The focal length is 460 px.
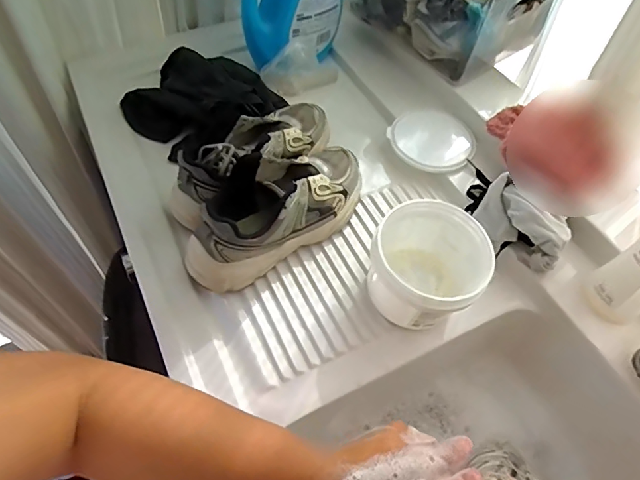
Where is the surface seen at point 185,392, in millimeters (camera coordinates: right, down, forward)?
(-102, 116, 343)

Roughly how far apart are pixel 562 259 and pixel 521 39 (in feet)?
1.273

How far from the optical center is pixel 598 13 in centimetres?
61.9

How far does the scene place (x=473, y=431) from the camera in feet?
1.912

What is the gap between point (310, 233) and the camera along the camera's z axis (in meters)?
0.560

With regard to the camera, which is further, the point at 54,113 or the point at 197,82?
the point at 54,113

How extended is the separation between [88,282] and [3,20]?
0.597 m

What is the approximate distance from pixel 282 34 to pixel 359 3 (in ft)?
0.572

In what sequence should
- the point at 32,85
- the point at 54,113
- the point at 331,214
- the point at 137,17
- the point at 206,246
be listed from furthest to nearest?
the point at 137,17 → the point at 54,113 → the point at 32,85 → the point at 331,214 → the point at 206,246

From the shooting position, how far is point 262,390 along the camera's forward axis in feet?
1.554

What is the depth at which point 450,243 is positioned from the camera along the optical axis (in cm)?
54.8

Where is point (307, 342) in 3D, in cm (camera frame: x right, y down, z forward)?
(-1.4, 11.5, 51.0)

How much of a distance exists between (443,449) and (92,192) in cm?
86.0

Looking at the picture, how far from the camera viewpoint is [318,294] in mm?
543

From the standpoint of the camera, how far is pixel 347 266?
567mm

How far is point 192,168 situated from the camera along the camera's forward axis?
1.746ft

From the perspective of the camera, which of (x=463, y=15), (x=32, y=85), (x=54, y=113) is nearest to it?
(x=463, y=15)

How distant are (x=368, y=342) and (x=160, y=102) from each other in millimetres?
474

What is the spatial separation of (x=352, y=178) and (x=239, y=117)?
16.6 centimetres

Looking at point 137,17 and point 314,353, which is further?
point 137,17

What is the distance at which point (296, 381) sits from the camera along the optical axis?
0.486 metres

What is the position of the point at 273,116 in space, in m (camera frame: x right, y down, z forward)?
(-0.065, -0.174, 0.638)

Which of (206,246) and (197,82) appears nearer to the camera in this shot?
(206,246)
